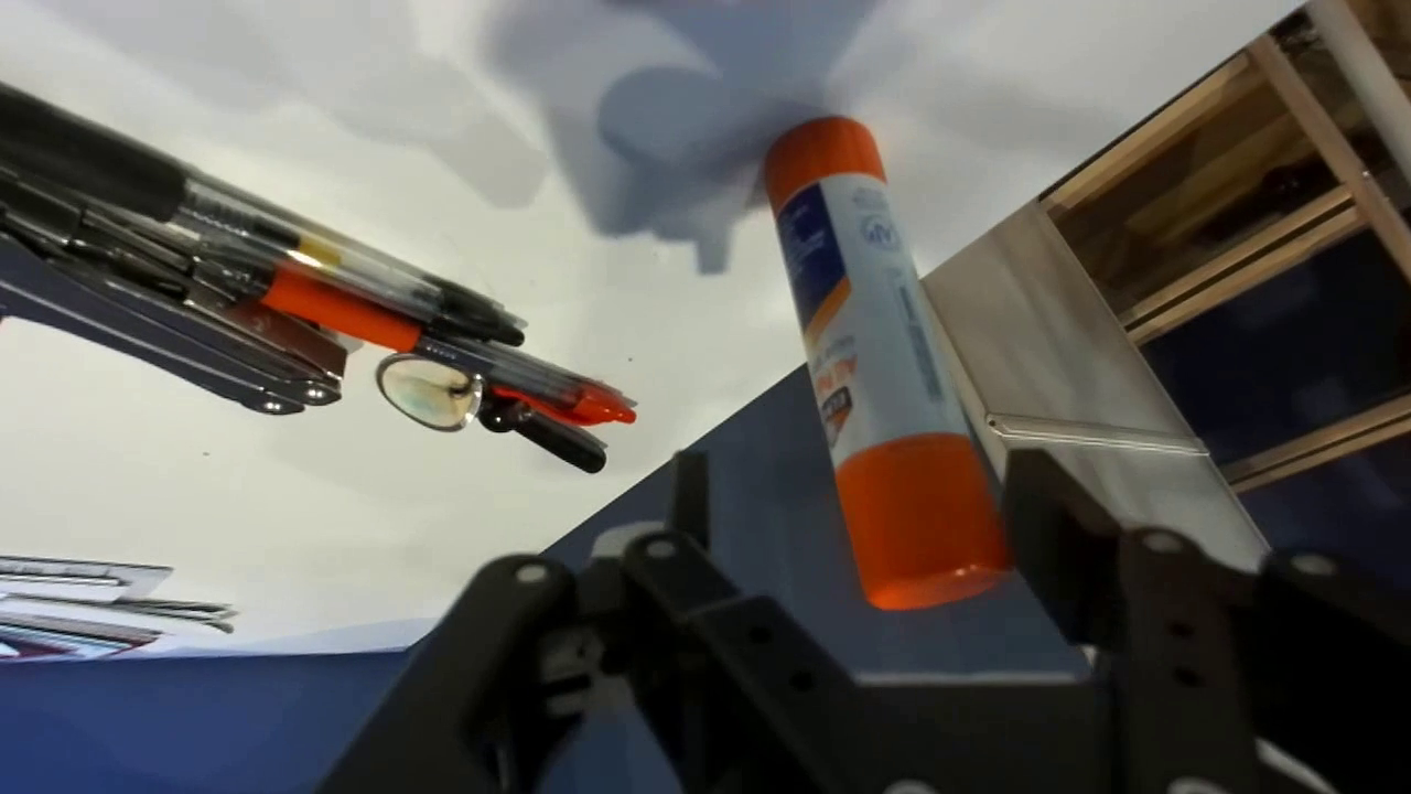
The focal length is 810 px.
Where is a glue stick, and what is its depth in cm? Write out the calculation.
Location: (881, 319)
Opposite edges: (812, 379), (949, 344)
Span in the image = √((949 − 812)² + (379 − 344)²) = 141 px
Physical span ≈ 2.7 cm
Depth = focal length × physical span / span in the image = 810 × 2.7 / 141 = 15.5 cm
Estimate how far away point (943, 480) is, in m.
0.138
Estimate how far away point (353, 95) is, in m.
0.153
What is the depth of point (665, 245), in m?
0.205
